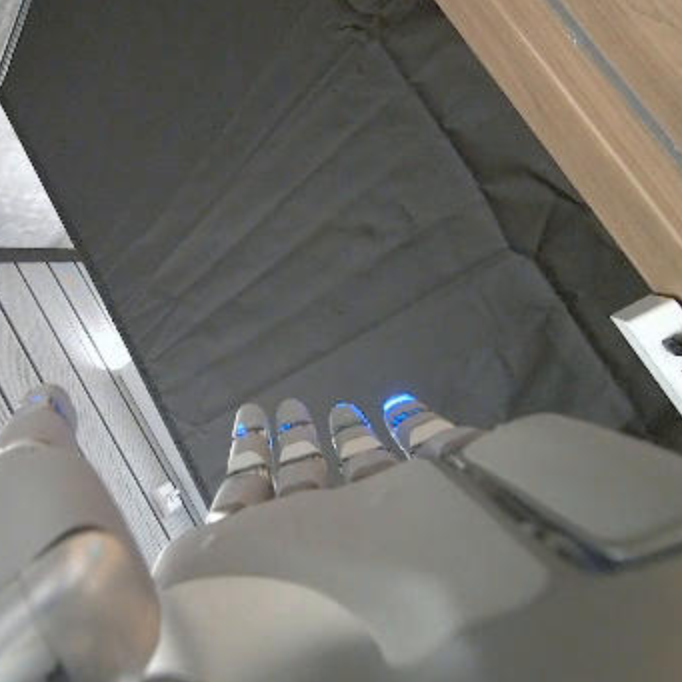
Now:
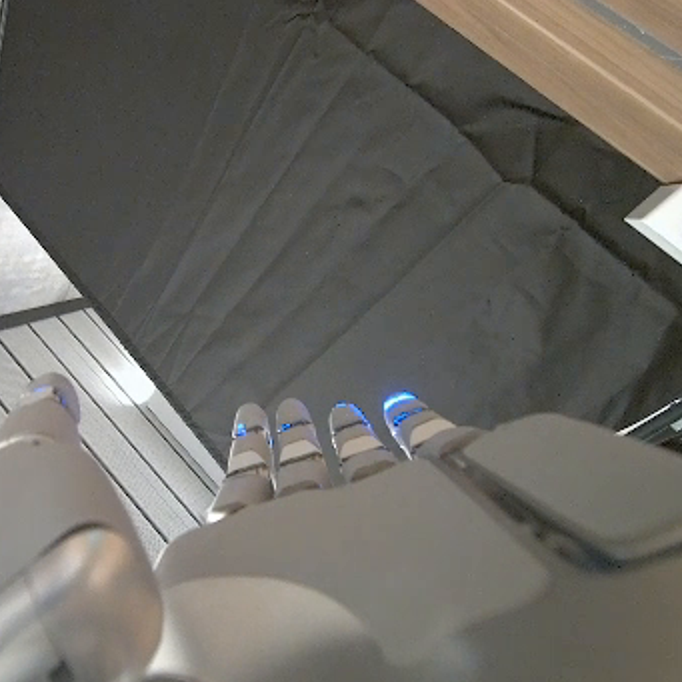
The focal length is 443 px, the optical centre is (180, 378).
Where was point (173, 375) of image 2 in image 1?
[151, 352]
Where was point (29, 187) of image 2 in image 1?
[43, 123]
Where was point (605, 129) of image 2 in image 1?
[614, 226]
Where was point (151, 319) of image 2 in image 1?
[141, 292]
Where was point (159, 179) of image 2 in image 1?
[178, 153]
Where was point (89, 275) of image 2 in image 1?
[87, 231]
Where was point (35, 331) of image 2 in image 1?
[20, 271]
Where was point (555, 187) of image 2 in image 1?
[554, 267]
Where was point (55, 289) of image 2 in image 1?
[49, 234]
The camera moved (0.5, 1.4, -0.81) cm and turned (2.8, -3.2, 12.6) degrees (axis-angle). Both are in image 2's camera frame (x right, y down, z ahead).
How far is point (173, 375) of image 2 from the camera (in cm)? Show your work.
Match in image 1: (151, 352)
Lens distortion: small
Without the rotation = (151, 352) rotated by (-2.8, 3.2, -12.6) degrees = (173, 378)
Shift in y = 378 - 375 = 3 px, too small to triangulate
Estimated depth ≈ 114.2 cm
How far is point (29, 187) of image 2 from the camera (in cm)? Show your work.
Match in image 1: (43, 123)
Lens distortion: small, but non-square pixels can throw off triangulation
Estimated depth ≈ 130.2 cm
